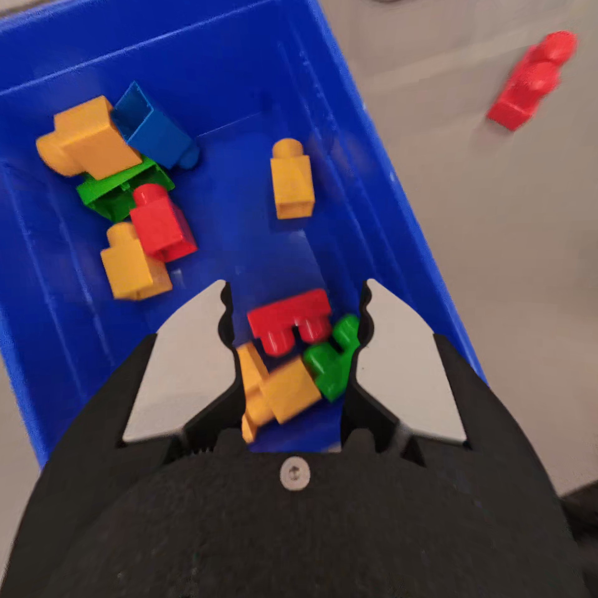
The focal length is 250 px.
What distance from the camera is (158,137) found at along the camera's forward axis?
18.3 cm

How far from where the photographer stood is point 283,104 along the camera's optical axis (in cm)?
22.4

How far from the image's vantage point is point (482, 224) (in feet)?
0.775

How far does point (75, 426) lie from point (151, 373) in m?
0.019

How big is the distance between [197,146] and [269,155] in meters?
0.063

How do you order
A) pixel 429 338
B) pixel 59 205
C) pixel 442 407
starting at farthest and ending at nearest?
pixel 59 205 > pixel 429 338 > pixel 442 407

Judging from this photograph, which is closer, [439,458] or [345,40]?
[439,458]

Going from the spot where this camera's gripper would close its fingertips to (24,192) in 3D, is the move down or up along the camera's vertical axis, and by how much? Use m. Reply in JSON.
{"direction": "up", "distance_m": 0.058}

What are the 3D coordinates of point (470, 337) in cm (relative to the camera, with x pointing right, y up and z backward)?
(15.7, -3.5, -22.9)

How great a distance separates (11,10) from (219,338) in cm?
41.1

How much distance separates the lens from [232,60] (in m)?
0.186

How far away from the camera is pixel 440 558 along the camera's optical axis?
3.9 cm

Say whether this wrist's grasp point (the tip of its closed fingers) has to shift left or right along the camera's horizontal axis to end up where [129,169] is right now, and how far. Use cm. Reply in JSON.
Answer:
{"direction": "left", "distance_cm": 13.2}

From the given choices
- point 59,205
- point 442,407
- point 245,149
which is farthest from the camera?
point 245,149

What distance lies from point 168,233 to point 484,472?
8.56 inches

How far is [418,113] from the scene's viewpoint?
242 mm

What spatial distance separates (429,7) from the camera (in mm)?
249

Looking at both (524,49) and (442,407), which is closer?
(442,407)

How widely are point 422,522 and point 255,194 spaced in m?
0.240

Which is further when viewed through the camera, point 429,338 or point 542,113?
point 542,113

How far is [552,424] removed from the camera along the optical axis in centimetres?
22.6

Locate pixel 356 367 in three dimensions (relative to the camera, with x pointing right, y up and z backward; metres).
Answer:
(0.017, -0.021, -0.076)

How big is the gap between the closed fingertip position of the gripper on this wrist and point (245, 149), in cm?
16.6

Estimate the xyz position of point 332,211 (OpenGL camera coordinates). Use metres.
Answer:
(0.028, 0.074, -0.211)

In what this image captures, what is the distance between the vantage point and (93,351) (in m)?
0.162

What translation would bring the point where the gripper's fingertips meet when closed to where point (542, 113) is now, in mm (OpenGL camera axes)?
(237, 171, -101)

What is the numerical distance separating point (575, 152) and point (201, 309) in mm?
367
